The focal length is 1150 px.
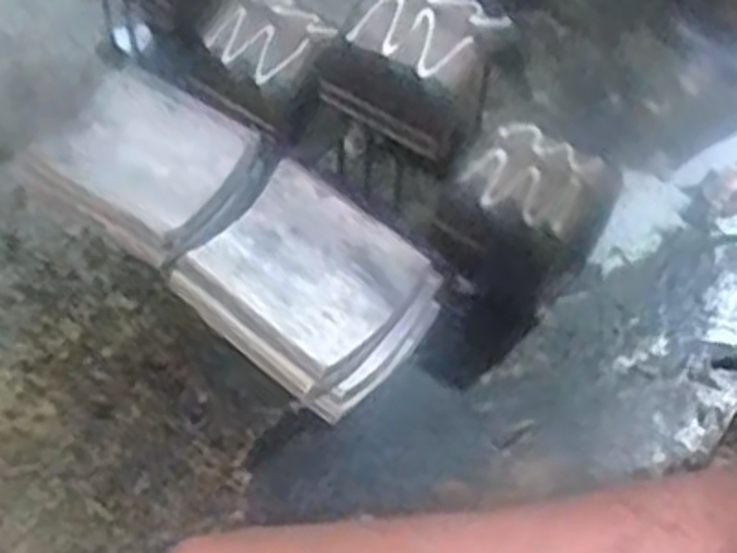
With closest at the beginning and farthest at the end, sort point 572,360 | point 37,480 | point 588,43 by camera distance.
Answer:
point 37,480 < point 572,360 < point 588,43

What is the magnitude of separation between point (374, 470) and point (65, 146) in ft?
0.69

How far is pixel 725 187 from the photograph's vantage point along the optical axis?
59.7 centimetres

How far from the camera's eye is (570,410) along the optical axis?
499 millimetres

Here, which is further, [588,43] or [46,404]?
[588,43]

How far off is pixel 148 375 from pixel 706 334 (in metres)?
0.25

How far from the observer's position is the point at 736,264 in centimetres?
55.9

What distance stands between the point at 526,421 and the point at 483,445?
0.02 metres

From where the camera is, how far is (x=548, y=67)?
2.096 ft

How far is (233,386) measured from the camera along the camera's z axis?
1.620 ft

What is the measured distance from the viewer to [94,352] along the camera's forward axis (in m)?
0.50

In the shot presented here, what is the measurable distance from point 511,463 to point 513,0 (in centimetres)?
30.9

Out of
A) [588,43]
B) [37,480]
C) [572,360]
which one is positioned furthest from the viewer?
[588,43]

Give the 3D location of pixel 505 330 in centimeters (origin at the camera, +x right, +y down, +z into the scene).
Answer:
(6.3, 2.5, 52.3)

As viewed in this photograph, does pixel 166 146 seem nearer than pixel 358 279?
No

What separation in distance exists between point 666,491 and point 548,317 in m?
0.23

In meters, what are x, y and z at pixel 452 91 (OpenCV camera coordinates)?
(0.034, -0.076, 0.464)

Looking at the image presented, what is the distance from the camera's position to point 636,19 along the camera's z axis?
667 millimetres

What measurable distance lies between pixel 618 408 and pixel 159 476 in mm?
197

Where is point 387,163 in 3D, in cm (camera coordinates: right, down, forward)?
(0.9, -5.1, 51.7)

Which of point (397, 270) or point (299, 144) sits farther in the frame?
point (299, 144)

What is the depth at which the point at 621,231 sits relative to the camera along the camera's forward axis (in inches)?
22.35

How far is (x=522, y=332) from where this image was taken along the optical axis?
1.708 ft
